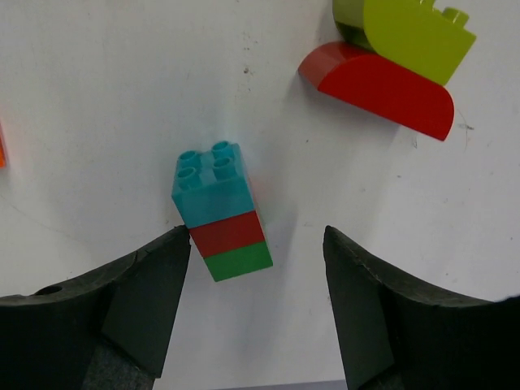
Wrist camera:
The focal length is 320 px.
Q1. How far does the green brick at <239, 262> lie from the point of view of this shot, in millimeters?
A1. ~158 millimeters

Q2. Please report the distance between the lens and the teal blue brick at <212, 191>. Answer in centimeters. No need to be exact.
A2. ~13 centimeters

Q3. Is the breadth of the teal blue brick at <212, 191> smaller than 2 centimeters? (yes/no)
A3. No

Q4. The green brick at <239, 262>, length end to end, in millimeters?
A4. ~30 millimeters

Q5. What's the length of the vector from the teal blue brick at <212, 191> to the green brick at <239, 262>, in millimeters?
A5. ~44 millimeters

